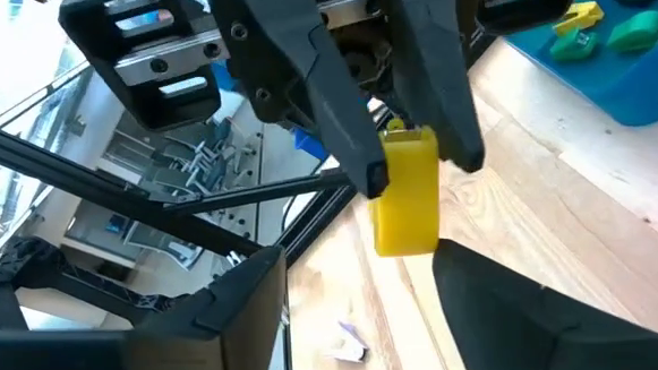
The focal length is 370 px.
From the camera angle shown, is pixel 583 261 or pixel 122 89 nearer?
pixel 122 89

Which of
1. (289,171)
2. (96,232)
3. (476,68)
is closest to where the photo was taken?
(476,68)

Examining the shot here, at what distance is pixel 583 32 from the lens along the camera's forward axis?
0.360 metres

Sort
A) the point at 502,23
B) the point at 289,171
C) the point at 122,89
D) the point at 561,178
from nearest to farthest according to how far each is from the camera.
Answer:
the point at 122,89 → the point at 502,23 → the point at 561,178 → the point at 289,171

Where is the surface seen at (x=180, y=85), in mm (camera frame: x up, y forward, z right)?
(44, 161, -66)

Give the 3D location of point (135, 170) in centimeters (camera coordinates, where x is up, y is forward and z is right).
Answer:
(16.8, 415.9, -223.5)

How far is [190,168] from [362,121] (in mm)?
4444

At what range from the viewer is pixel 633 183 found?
10.51 inches

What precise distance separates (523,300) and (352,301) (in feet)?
1.369

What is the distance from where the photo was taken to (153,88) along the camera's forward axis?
15.4cm

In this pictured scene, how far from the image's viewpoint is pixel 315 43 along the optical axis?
104 millimetres

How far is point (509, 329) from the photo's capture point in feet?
0.228

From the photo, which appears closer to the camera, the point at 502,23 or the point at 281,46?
the point at 281,46

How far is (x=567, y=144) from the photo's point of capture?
0.324m

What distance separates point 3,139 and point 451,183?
0.574 metres

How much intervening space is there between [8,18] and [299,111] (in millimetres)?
4673

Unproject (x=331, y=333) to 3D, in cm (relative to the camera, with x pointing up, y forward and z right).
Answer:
(-19.3, 47.0, 0.3)

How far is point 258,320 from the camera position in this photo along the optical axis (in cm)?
7.6

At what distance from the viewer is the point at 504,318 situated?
0.071 m

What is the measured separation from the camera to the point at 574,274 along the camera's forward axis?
27.0cm

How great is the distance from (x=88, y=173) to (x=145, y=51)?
47.0cm

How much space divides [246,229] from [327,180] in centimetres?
289.3

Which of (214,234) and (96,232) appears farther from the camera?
(96,232)
